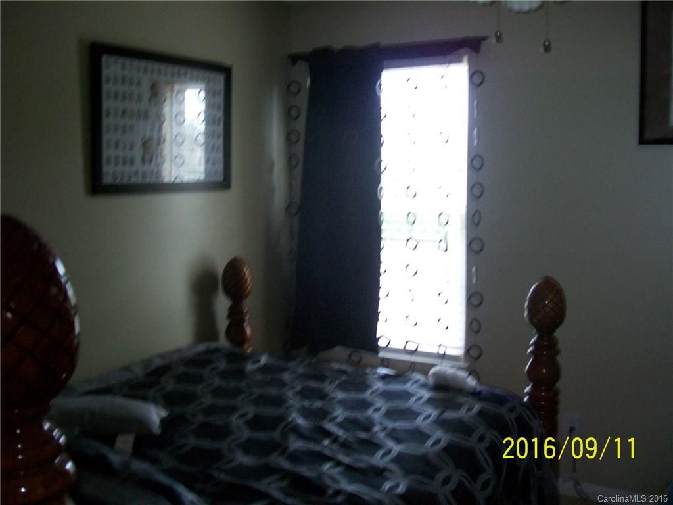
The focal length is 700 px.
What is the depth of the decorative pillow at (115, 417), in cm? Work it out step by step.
Edges: (49, 411), (166, 416)
Actual size ≈ 31.2 cm
Size in the image = √((166 − 49)² + (416 − 411)²) = 117 px
Depth = focal length × actual size / size in the image = 700 × 31.2 / 117 = 186.7 cm
